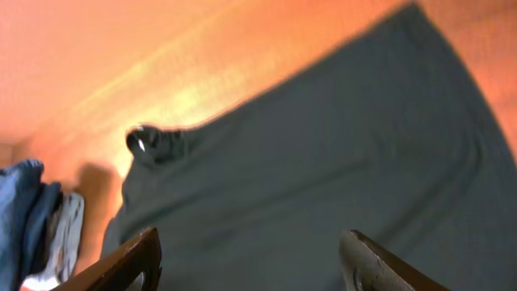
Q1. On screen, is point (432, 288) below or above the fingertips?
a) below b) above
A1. a

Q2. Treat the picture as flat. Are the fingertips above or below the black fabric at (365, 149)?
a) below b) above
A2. a

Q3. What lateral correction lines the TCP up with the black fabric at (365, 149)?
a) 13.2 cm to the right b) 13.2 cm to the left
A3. a

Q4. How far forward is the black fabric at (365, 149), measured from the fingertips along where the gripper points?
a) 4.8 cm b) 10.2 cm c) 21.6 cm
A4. c

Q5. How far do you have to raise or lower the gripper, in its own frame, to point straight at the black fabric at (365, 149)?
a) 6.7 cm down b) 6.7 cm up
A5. a

